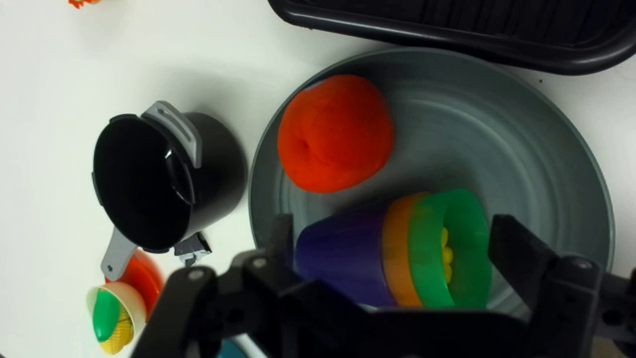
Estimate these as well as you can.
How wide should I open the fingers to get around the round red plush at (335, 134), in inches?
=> 3.1 in
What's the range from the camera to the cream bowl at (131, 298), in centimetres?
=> 43.3 cm
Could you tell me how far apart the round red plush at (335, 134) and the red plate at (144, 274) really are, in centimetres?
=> 35.1 cm
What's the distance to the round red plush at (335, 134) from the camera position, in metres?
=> 0.215 m
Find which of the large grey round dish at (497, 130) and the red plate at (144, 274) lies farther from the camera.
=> The red plate
